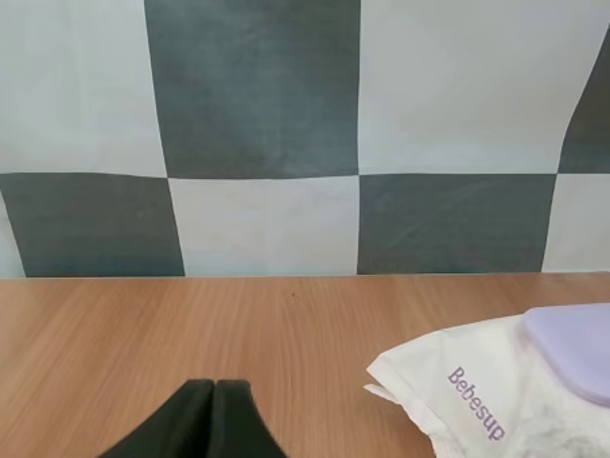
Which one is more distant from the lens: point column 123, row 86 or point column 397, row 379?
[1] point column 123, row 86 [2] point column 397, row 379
[1] point column 123, row 86
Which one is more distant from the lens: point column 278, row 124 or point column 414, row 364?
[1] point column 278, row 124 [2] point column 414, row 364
[1] point column 278, row 124
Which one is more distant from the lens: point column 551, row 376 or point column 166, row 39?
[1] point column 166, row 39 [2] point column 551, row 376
[1] point column 166, row 39
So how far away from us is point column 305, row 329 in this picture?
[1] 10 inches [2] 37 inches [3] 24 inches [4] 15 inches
[4] 15 inches
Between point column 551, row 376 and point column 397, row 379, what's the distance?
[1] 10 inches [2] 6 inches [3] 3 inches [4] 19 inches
[3] 3 inches
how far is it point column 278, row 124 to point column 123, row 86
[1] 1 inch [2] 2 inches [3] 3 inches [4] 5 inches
[4] 5 inches
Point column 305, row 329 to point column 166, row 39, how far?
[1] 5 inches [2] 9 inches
[2] 9 inches
